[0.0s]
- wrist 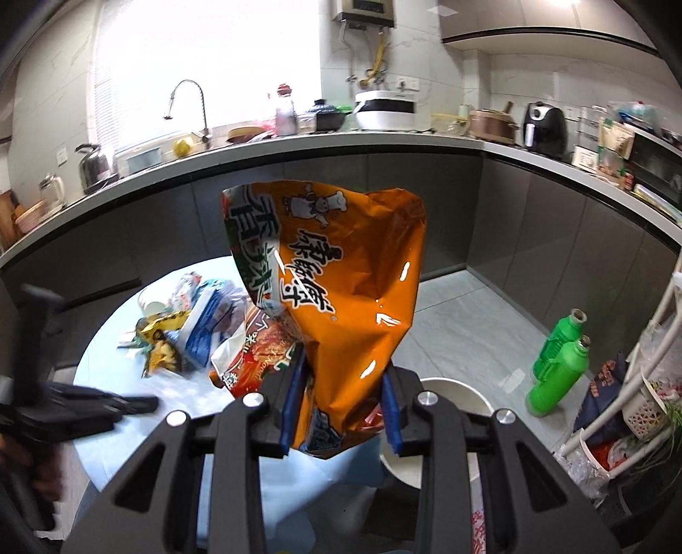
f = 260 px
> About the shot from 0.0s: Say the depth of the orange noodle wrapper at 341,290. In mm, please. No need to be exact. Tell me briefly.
Depth: 111 mm.
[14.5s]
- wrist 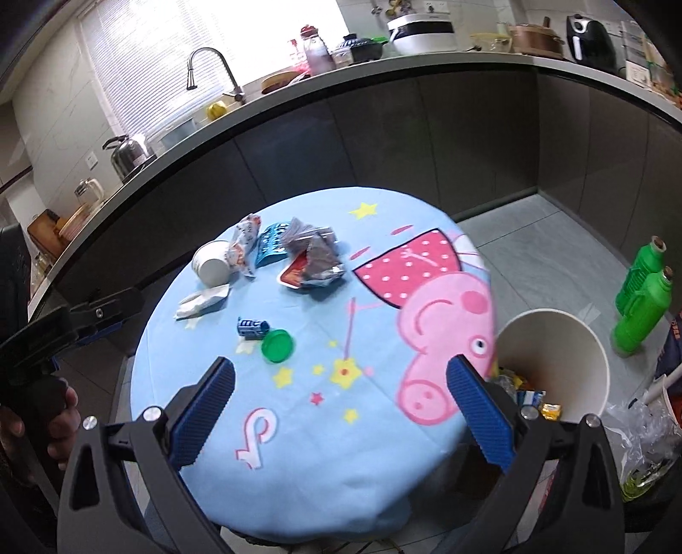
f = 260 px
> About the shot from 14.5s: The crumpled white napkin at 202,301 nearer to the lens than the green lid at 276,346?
No.
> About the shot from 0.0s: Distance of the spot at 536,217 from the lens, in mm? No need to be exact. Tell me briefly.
932 mm, roughly.
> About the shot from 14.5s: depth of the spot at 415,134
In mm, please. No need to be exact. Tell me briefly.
About 842 mm.
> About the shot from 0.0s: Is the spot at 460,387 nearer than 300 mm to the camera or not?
No.
